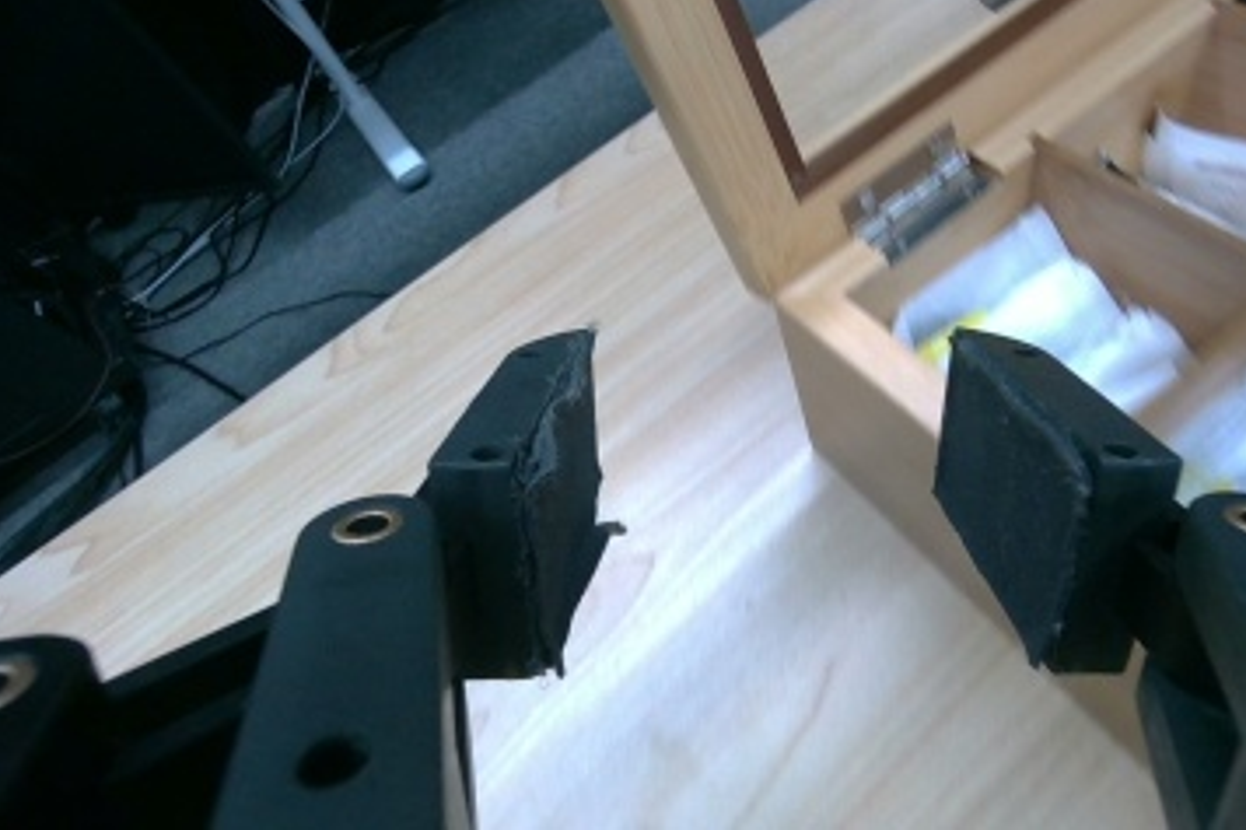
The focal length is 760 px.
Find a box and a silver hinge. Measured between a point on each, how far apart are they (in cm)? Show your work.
Box: at (1023, 103), depth: about 20.1 cm
Silver hinge: at (936, 180), depth: about 19.5 cm
Offset in the image plane: about 3.4 cm
Depth offset = 20.1 - 19.5 = 0.6 cm
Distance = sqrt(offset in the image plane^2 + depth offset^2) = sqrt(3.4^2 + 0.6^2) = 3.5 cm
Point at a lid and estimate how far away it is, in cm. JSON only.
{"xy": [778, 187], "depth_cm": 17.7}
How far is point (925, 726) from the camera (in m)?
0.195
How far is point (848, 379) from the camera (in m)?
0.179
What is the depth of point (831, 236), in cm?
18.9
